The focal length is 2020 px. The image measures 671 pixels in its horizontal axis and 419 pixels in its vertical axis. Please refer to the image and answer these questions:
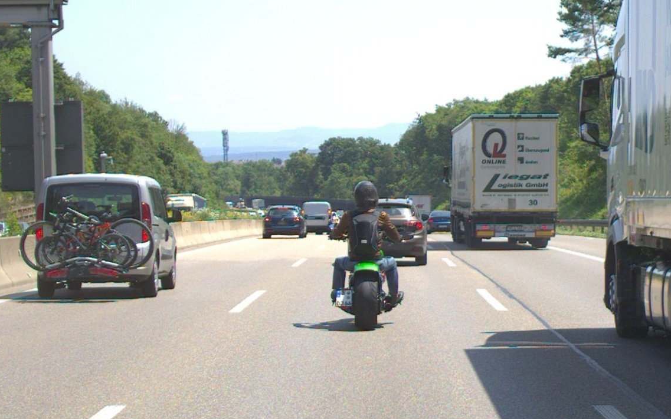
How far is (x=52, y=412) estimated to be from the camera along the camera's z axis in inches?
555

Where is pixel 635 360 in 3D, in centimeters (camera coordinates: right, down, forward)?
(276, 138, 1855)

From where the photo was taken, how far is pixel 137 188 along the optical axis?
28874mm

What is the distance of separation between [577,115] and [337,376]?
42392 millimetres

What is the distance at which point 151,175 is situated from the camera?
2896cm

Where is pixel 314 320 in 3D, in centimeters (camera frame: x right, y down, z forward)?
(-25, 130, 2400)

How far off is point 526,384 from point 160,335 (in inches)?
260

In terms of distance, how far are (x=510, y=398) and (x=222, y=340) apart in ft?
20.3

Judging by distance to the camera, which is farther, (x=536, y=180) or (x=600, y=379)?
(x=536, y=180)

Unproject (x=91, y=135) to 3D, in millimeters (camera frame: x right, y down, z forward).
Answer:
(-5409, -1646, 45124)

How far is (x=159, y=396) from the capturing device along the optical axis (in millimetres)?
15123

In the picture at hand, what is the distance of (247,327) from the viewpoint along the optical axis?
22.8m

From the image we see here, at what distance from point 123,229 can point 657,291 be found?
10.5 m

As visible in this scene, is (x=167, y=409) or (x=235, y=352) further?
(x=235, y=352)

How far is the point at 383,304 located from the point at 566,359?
346 centimetres

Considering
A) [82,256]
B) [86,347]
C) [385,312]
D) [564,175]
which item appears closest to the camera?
[86,347]

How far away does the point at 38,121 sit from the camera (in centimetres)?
4519

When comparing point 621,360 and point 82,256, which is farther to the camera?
point 82,256

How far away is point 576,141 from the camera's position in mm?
58549

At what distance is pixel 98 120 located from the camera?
148ft

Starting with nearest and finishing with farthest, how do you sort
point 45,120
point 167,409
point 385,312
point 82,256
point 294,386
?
point 167,409 < point 294,386 < point 385,312 < point 82,256 < point 45,120

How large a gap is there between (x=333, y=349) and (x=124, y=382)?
392 centimetres

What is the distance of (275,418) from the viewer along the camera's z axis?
44.6 ft
